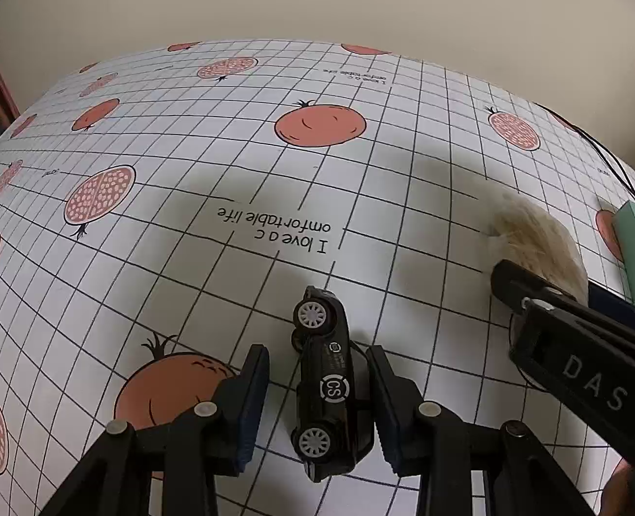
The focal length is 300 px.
Of the two, the grid-and-pomegranate tablecloth located at (218, 147) and the black toy car located at (327, 396), which is closest to the camera? Reply in plain English.
Answer:
In this photo, of the grid-and-pomegranate tablecloth located at (218, 147) and the black toy car located at (327, 396), the one closer to the camera is the black toy car.
how far between the black toy car located at (327, 396) and the grid-and-pomegranate tablecloth located at (218, 147)
Reply in plain English.
Answer:
The vector from the black toy car located at (327, 396) to the grid-and-pomegranate tablecloth located at (218, 147) has a length of 7.3 inches.
Which sits in front relative to the camera, point (384, 336) or point (252, 174)? Reply in plain English.
Answer:
Between point (384, 336) and point (252, 174), the one that comes first in depth is point (384, 336).
which is deeper point (366, 188) or point (87, 122)
Reply in plain English.
Answer:
Depth comparison of point (366, 188) and point (87, 122): the farther is point (87, 122).
Point (173, 390) — depth? Reply in plain English.
Answer:
The picture puts point (173, 390) at a depth of 4.5 inches.
Please tell me the depth of point (276, 148) as seen from the camera. Reply in plain English.
Answer:
Point (276, 148) lies at roughly 7.9 inches from the camera.
How far away does point (317, 72) sit from the point where this was shot? Reply in plain English.
Answer:
Looking through the camera, point (317, 72) is about 10.7 inches away.
Please give distance of point (87, 122) from point (366, 188). Reply in plain English.
Answer:
A straight line from point (87, 122) to point (366, 188) would be 13.3 inches long.
